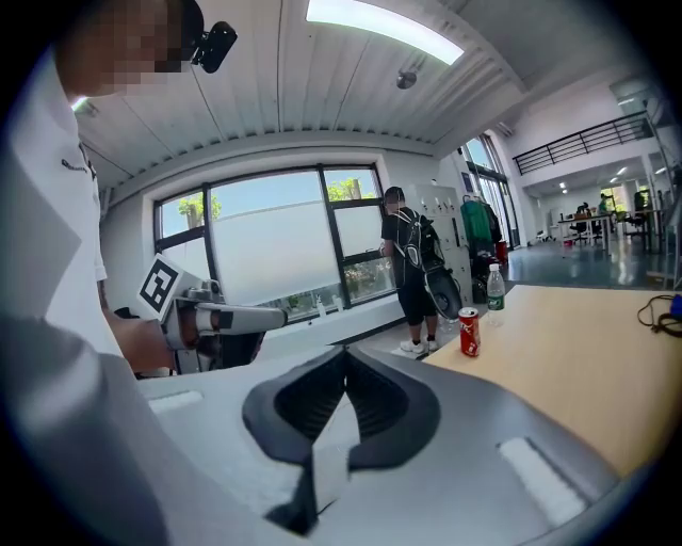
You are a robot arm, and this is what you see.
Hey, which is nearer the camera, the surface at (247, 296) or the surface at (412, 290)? The surface at (412, 290)
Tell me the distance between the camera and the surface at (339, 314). 2.0 metres
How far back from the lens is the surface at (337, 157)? 2.0 metres
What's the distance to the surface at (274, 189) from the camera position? 1.9 metres
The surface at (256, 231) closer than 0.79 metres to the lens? Nope
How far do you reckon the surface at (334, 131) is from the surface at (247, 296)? 2.4 metres
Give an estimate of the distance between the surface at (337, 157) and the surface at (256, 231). 1.5 metres
